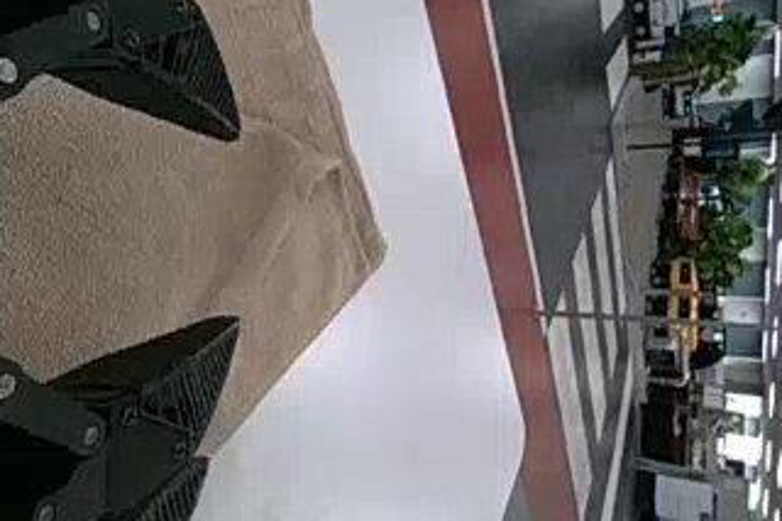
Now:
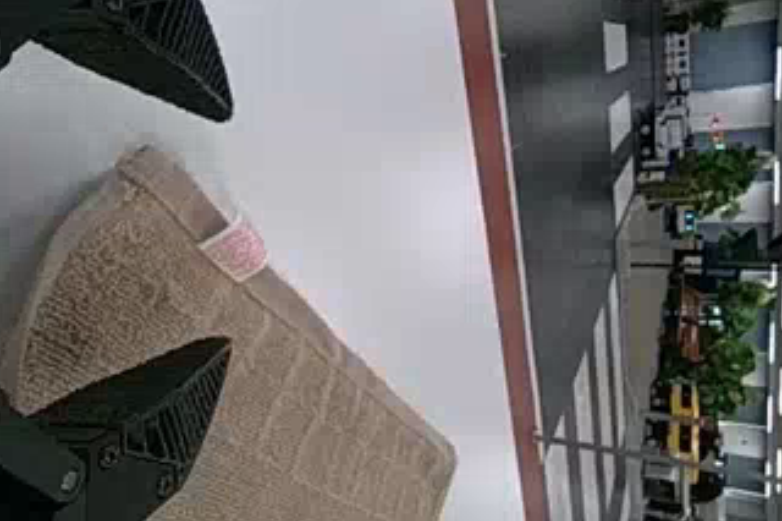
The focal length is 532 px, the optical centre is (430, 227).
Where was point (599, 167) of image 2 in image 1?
[590, 50]
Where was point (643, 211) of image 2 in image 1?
[639, 93]
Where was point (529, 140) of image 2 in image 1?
[513, 25]
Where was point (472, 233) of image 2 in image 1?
[418, 33]
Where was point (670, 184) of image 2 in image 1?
[667, 63]
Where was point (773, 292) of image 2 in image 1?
[772, 167]
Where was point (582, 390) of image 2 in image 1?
[581, 266]
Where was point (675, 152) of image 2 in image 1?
[671, 29]
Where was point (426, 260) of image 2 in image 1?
[370, 45]
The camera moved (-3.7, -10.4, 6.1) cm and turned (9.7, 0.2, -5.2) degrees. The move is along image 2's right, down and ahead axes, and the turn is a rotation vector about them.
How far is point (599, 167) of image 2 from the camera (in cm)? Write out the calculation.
Same point in image 1: (590, 50)
Lens distortion: small
With the camera's turn undone = (590, 50) rotated by (-9.7, -0.2, 5.2) degrees = (593, 160)
Disparity in y = 160 - 167 = -7 px, too small to triangulate
Depth by eye ≈ 562.3 cm
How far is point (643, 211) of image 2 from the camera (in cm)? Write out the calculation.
Same point in image 1: (639, 93)
Lens distortion: small
With the camera's turn undone = (639, 93) rotated by (-9.7, -0.2, 5.2) degrees = (639, 204)
Disparity in y = 204 - 211 = -7 px, too small to triangulate
Depth by eye ≈ 805.9 cm
